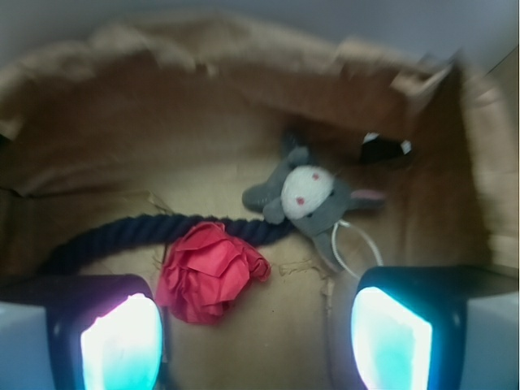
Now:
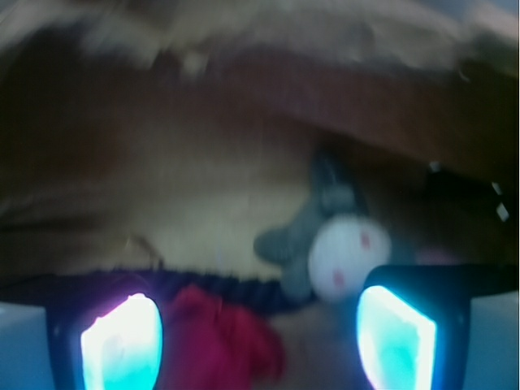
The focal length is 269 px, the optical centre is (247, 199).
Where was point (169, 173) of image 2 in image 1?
[178, 147]
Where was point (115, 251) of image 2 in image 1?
[137, 207]
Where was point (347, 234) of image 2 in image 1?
[304, 173]
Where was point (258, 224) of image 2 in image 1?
[244, 184]
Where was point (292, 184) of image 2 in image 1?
[268, 155]
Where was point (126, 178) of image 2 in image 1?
[146, 151]
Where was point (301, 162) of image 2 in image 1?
[274, 139]
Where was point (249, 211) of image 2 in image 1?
[237, 175]
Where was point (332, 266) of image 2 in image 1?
[296, 194]
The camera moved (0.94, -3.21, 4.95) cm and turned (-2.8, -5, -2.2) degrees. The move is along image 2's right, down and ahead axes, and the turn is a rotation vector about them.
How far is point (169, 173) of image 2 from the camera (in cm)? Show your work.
In image 1: (178, 147)
Lens distortion: small
Corrected for the turn = (178, 147) rotated by (2.8, 5, 2.2) degrees = (204, 132)
Disparity in y = 132 - 173 = -41 px
Pixels from centre = 132 - 199 = -67 px
Depth = (focal length × move down - pixels from centre × move ahead) / disparity = (269 × (-3.21) - (-67) × 4.95) / (-41) = (-863.49 - (-331.65)) / (-41) = -531.84 / (-41) = 13.0 cm
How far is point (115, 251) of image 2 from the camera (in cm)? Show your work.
In image 1: (137, 207)
Lens distortion: small
Corrected for the turn = (137, 207) rotated by (2.8, 5, 2.2) degrees = (164, 190)
Disparity in y = 190 - 251 = -61 px
Pixels from centre = 190 - 199 = -9 px
Depth = (focal length × move down - pixels from centre × move ahead) / disparity = (269 × (-3.21) - (-9) × 4.95) / (-61) = (-863.49 - (-44.55)) / (-61) = -818.94 / (-61) = 13.4 cm
